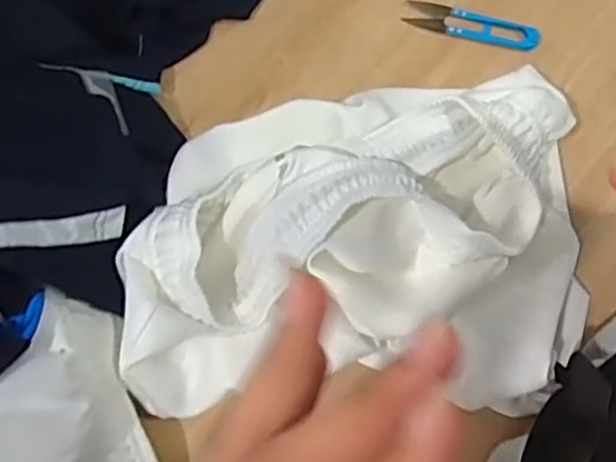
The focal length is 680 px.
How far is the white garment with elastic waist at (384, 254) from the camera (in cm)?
49.0
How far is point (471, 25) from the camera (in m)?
0.606
